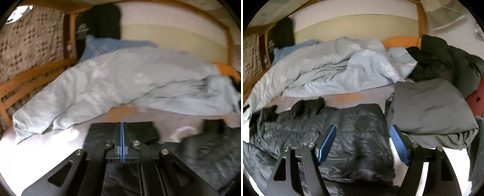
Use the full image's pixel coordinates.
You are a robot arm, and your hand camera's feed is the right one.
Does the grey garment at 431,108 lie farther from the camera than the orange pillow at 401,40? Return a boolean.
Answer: False
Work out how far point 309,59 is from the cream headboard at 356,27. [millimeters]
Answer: About 572 mm
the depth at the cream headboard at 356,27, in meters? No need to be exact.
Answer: About 0.70 m
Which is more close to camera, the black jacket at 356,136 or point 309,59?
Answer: The black jacket at 356,136
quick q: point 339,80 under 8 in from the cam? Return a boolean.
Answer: False
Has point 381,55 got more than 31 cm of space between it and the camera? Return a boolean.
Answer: True
